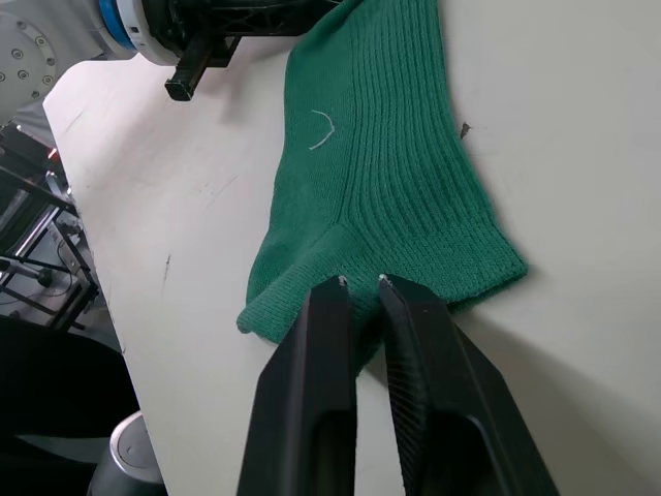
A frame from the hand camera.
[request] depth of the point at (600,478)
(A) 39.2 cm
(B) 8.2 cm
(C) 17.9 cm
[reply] (B) 8.2 cm
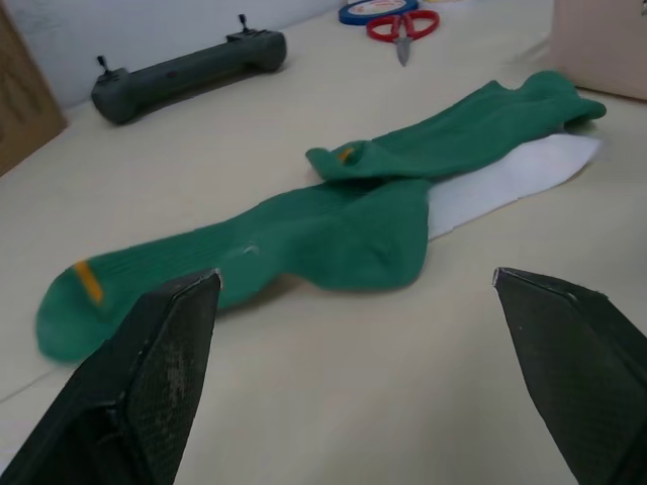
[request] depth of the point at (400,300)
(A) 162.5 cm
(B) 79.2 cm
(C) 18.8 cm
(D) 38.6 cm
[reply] (C) 18.8 cm
